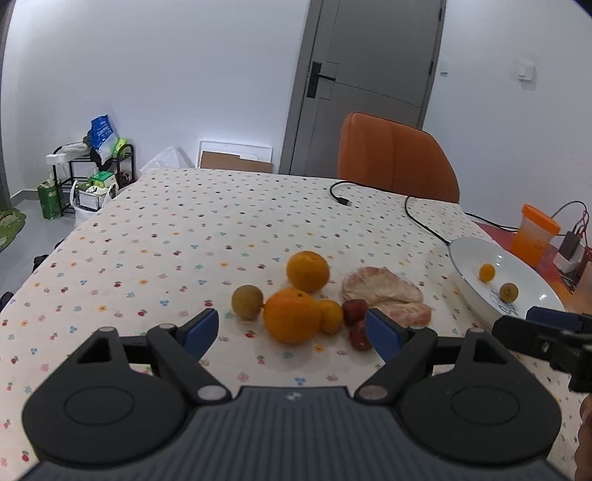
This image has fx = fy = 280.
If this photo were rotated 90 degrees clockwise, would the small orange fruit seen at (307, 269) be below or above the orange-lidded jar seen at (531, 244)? above
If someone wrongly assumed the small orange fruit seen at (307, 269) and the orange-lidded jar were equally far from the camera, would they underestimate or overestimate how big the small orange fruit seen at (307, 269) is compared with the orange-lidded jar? overestimate
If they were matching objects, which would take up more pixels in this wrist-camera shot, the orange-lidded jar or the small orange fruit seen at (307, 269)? the small orange fruit
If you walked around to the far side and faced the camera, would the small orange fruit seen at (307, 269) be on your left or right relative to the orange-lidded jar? right
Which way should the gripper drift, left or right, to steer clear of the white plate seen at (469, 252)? left
